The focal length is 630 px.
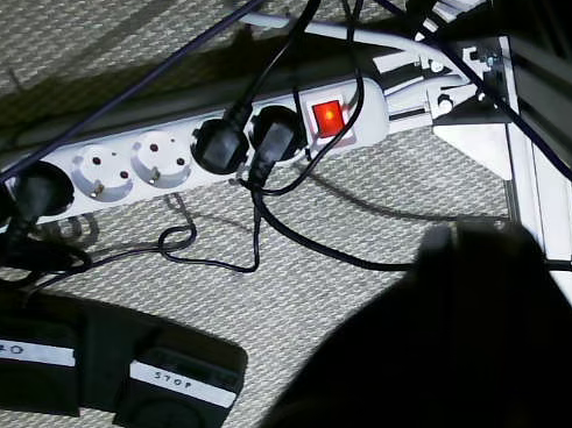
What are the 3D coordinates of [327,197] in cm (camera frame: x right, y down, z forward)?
(3.9, -1.5, 58.5)

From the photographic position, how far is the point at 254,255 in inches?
24.24

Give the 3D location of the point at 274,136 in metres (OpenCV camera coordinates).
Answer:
(-0.005, -0.053, 0.472)

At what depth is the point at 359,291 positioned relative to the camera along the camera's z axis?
0.62 meters

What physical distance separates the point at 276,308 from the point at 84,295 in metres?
0.17

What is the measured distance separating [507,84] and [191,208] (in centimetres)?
30.0

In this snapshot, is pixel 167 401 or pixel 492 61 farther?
pixel 167 401

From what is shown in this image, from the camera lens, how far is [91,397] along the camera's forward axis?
0.67 m

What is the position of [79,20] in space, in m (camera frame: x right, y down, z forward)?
(-0.148, -0.145, 0.566)

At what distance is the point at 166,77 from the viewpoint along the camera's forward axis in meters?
0.56

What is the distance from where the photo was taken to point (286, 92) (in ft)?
1.56

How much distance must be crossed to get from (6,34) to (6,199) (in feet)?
0.46

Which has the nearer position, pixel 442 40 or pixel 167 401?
pixel 442 40

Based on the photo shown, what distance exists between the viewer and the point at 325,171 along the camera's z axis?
1.897 ft

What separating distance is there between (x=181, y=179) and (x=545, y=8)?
290 mm

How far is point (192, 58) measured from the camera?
54.8 cm

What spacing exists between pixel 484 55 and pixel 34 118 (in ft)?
1.20

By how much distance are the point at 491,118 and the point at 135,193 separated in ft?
0.89

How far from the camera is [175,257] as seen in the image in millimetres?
626

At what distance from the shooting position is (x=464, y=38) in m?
0.46

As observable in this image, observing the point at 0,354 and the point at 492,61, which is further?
the point at 0,354
